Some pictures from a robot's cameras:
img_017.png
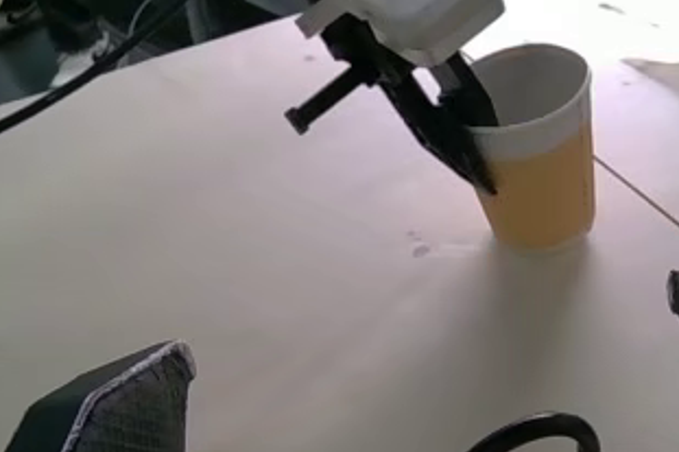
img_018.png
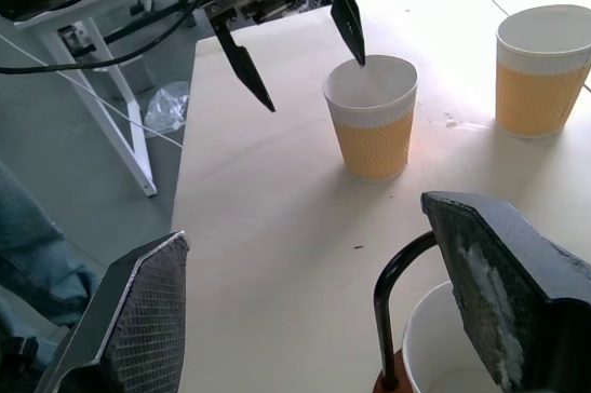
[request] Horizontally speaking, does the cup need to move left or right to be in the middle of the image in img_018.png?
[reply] left
